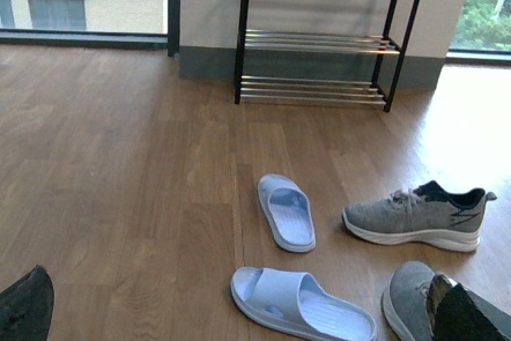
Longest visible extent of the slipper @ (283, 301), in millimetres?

231 mm

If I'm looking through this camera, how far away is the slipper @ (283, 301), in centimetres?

70.7 cm

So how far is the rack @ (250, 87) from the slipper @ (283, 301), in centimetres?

103.0 cm

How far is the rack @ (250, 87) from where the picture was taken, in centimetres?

159.6 cm

